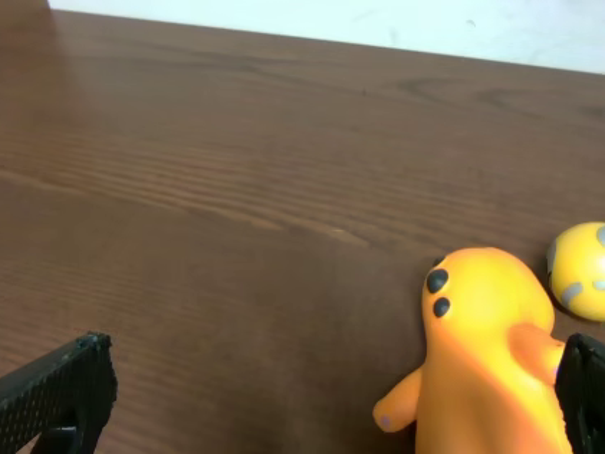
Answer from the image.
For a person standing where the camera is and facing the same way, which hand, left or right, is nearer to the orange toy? right
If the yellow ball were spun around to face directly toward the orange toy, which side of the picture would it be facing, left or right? left
